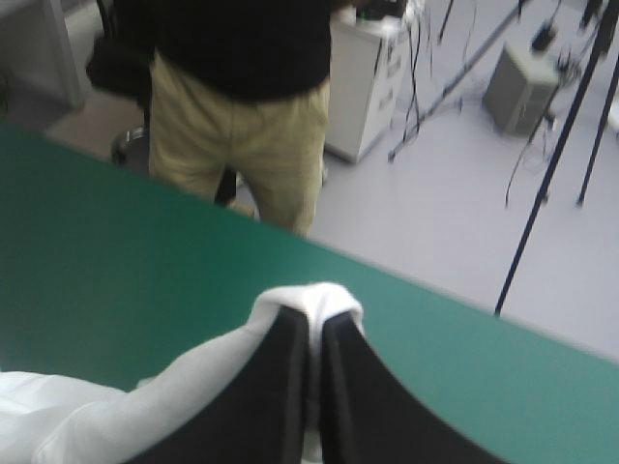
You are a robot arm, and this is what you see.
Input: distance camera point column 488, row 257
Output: 1.712 meters.
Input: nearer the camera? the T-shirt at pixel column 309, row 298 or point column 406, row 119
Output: The T-shirt at pixel column 309, row 298.
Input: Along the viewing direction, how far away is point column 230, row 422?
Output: 0.069 meters.
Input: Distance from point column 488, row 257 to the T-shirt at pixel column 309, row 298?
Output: 1.727 meters.
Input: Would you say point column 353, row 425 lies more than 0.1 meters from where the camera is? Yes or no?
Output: No.
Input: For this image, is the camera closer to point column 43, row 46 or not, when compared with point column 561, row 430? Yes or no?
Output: No.
